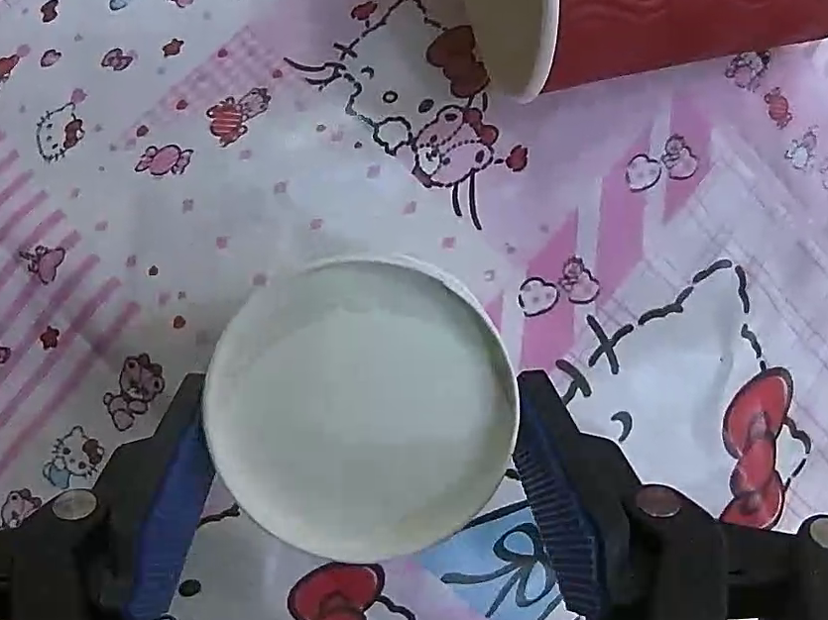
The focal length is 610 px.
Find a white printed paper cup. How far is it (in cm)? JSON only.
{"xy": [357, 407], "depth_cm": 9.8}
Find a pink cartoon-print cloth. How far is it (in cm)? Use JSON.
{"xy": [212, 187], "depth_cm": 18.2}
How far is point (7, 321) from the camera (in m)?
0.173
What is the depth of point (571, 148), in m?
0.187
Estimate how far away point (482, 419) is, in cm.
9.7
